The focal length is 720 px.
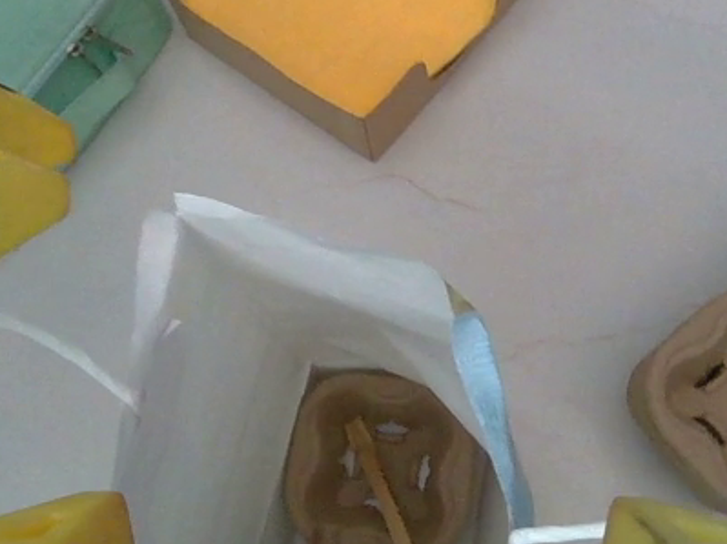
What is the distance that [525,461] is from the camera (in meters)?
0.449

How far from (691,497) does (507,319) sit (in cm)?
15.4

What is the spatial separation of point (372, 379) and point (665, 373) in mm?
163

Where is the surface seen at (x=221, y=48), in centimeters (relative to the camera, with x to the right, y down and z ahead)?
(-11.1, -17.6, 56.1)

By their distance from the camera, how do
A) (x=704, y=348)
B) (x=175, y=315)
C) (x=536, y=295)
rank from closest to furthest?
(x=175, y=315), (x=704, y=348), (x=536, y=295)

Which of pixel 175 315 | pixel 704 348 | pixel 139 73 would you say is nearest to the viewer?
pixel 175 315

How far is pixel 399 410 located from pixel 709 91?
322 millimetres

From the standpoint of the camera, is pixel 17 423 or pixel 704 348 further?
pixel 17 423

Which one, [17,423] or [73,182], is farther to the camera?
[73,182]

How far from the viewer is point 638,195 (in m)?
0.497

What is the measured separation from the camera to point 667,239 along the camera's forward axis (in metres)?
0.483

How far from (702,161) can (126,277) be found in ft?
1.381

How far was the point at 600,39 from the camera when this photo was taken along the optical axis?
0.542 metres

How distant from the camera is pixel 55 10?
0.508 meters

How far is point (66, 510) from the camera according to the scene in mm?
83

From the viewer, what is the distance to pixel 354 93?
52.1 centimetres

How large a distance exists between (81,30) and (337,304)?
356mm

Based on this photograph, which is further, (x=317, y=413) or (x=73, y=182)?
(x=73, y=182)

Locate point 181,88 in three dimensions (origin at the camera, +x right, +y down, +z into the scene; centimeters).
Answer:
(-14.8, -14.9, 57.9)

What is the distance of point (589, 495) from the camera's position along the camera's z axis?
43.8 centimetres

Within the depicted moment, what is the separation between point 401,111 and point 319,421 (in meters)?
0.229

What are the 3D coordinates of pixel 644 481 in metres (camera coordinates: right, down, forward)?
(0.171, 0.128, 0.436)

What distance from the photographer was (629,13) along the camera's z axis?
0.545m
